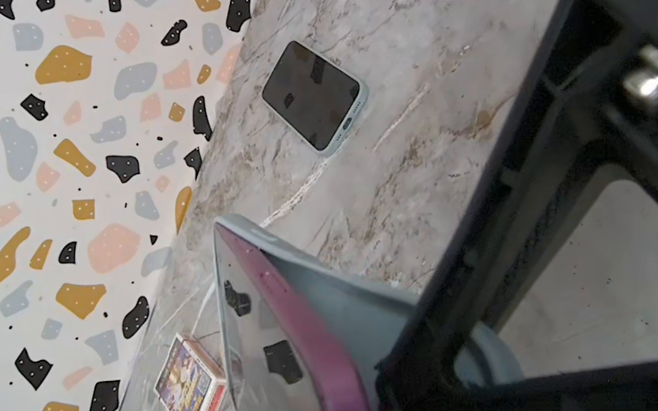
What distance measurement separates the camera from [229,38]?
69.8 centimetres

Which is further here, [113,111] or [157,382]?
[113,111]

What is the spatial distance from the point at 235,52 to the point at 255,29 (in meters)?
0.065

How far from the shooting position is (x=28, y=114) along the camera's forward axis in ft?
1.805

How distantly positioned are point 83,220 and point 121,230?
0.157 ft

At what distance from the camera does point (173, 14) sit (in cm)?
64.2

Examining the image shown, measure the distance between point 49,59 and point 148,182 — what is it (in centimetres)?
17.7

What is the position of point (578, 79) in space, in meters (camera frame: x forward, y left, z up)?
(0.085, -0.039, 0.019)

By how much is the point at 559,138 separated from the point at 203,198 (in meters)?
0.568

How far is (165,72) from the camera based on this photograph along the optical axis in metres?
0.646

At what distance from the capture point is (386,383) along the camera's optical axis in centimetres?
10.7

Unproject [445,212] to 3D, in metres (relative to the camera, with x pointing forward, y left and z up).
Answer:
(0.385, -0.081, -0.003)

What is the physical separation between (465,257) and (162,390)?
1.646 feet

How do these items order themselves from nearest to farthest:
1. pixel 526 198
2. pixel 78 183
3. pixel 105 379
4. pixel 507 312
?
pixel 526 198 < pixel 507 312 < pixel 78 183 < pixel 105 379

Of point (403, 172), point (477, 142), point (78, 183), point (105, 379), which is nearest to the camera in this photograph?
point (477, 142)

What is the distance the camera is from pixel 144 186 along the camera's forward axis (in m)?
0.648

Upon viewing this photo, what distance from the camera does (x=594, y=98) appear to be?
84mm

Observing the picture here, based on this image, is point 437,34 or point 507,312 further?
point 437,34

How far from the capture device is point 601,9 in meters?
0.083

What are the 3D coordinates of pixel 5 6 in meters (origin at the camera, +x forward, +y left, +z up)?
(0.521, 0.344, 0.197)

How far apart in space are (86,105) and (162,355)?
27.9cm

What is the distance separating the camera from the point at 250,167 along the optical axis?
22.55 inches
